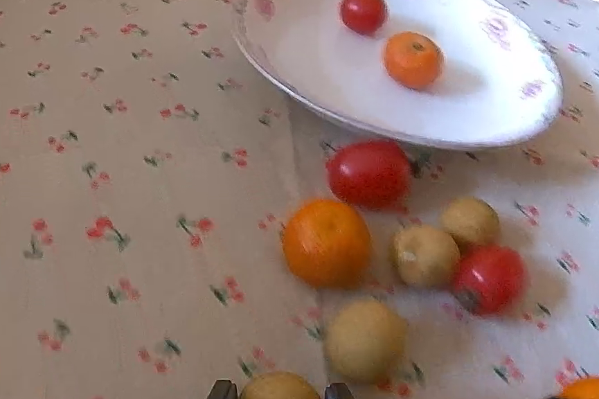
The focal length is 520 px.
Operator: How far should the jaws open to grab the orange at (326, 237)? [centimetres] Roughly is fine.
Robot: 3 centimetres.
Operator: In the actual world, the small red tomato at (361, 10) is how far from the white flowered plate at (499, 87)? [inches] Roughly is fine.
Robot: 4 inches.
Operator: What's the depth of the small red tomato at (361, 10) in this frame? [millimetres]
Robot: 272 millimetres.
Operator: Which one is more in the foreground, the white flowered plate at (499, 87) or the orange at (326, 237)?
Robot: The orange.
